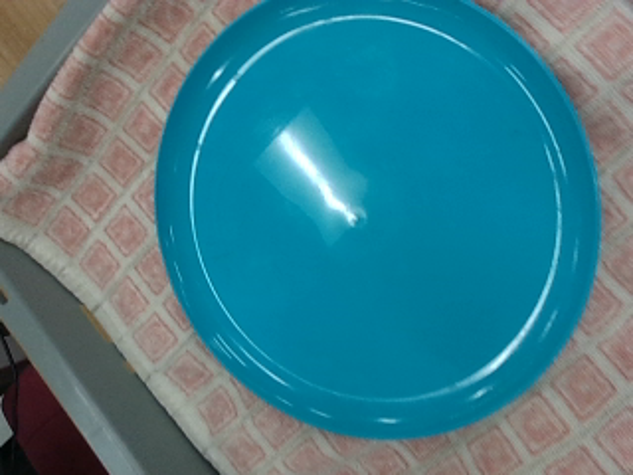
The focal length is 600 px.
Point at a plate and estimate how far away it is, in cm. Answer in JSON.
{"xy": [378, 202], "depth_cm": 23.9}
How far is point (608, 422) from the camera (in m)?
0.220
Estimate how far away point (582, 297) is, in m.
0.216
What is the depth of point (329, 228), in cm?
24.7
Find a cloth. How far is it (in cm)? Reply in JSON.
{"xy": [78, 181], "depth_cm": 28.6}
